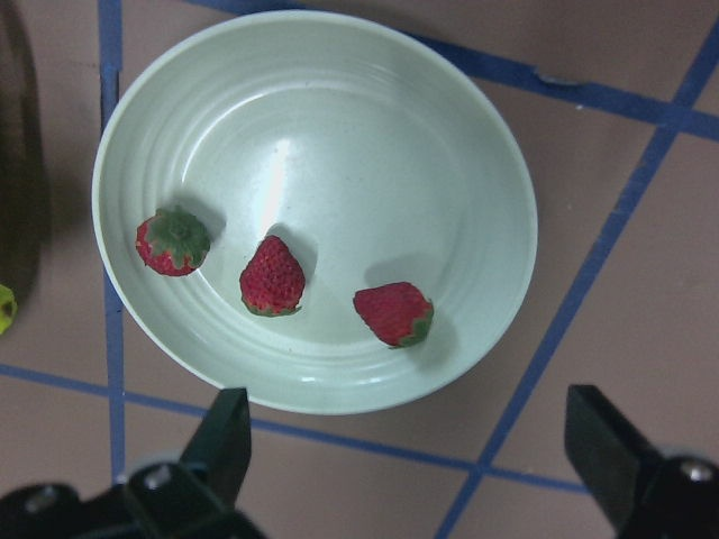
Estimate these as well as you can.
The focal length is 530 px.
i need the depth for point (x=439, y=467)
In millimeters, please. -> Roughly 343 millimeters.
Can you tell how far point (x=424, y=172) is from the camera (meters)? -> Somewhere near 0.232 meters.
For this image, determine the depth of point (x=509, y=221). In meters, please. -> Approximately 0.229 meters.
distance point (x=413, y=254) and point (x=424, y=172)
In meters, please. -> They're about 0.042 meters apart.
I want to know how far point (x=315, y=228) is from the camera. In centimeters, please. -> Point (x=315, y=228) sits about 25.2 centimeters away.
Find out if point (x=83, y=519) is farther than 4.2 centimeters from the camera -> yes
